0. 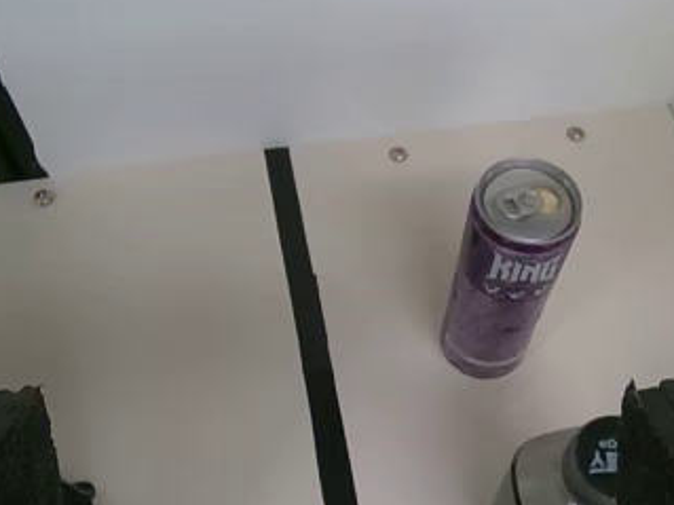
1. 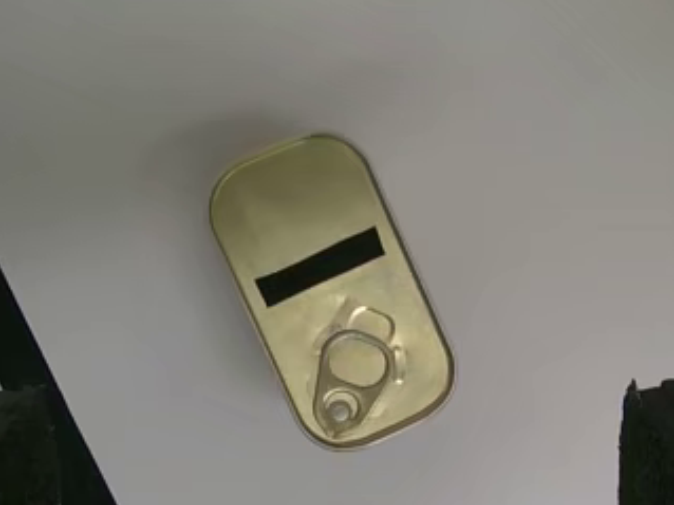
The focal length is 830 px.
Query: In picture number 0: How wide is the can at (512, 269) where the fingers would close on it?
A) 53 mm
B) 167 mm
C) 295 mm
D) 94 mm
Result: A) 53 mm
